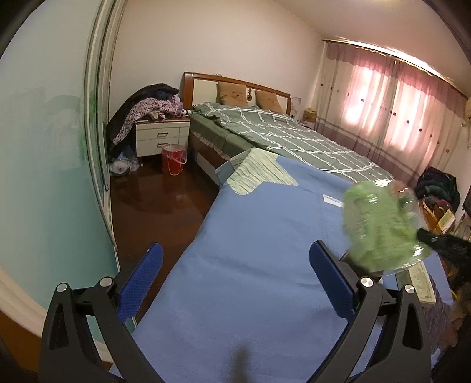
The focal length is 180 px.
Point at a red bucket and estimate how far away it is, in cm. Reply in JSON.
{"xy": [174, 159], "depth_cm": 168.6}
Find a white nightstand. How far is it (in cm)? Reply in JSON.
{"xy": [162, 138], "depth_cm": 170.7}
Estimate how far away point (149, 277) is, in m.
0.09
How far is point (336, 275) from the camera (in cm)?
7.3
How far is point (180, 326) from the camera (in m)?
0.12
